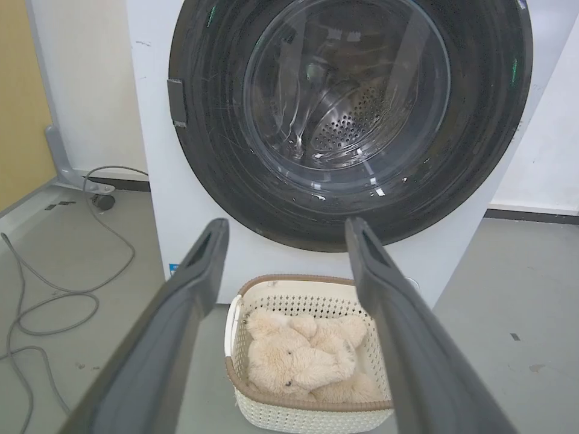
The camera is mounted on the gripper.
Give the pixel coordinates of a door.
(350,108)

